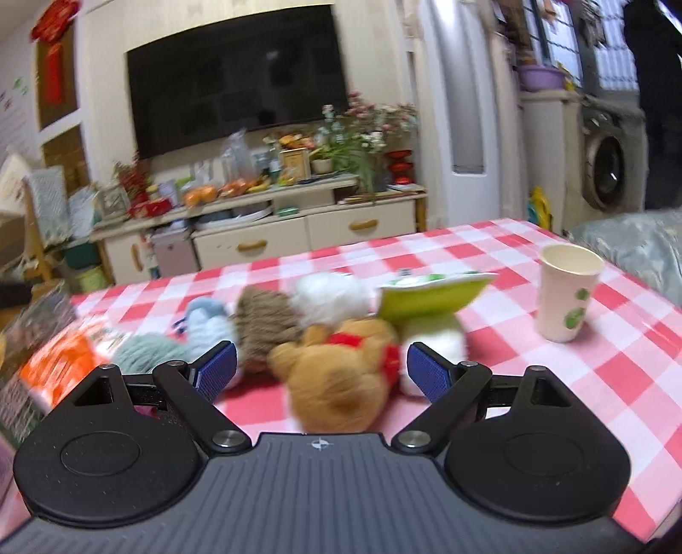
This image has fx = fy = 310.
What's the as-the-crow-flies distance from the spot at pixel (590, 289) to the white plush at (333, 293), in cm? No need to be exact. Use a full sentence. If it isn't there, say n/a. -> The real-world distance between the spot at pixel (590, 289) and the white plush at (333, 293) is approximately 23 centimetres.
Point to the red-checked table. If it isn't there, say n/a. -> (584, 378)
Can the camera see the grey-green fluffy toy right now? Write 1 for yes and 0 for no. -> 1
